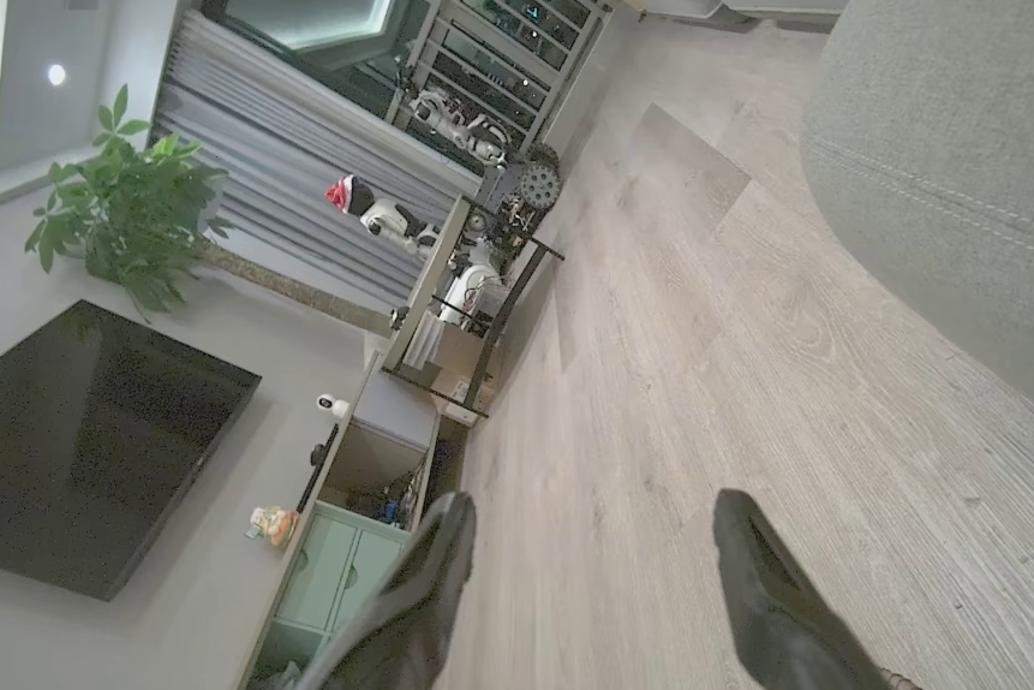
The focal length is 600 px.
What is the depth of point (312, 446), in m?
2.593
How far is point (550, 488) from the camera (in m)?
1.545
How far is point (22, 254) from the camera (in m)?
2.667
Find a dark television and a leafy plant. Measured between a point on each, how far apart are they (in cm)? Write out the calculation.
Dark television: pixel (48, 450), depth: about 198.8 cm
Leafy plant: pixel (127, 208), depth: about 312.7 cm
Gap across the image: about 135.9 cm
Depth gap = 312.7 - 198.8 = 113.9 cm
Straight-line distance = sqrt(gap across the image^2 + depth gap^2) = sqrt(135.9^2 + 113.9^2) = 177.3 cm
